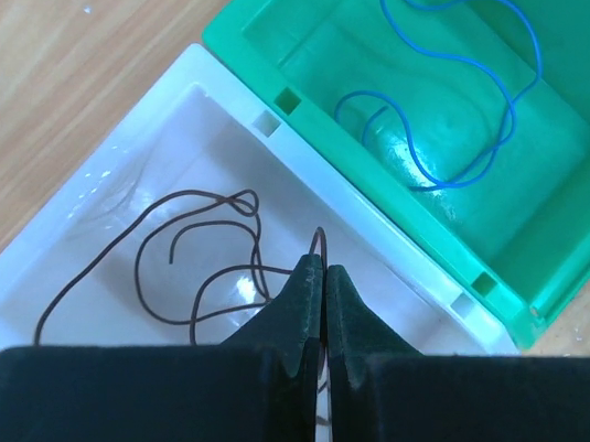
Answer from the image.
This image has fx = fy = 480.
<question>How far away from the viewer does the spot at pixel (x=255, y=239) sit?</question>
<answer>23 centimetres.</answer>
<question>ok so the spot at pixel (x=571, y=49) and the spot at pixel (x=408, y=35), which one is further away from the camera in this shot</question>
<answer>The spot at pixel (x=408, y=35).</answer>
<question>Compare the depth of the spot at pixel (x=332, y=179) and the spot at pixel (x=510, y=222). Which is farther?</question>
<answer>The spot at pixel (x=510, y=222).</answer>
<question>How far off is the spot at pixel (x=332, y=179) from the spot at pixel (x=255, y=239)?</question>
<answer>8 centimetres.</answer>
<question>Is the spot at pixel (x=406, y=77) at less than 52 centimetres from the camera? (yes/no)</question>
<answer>Yes.</answer>
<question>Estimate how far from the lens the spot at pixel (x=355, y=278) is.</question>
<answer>23 centimetres.</answer>
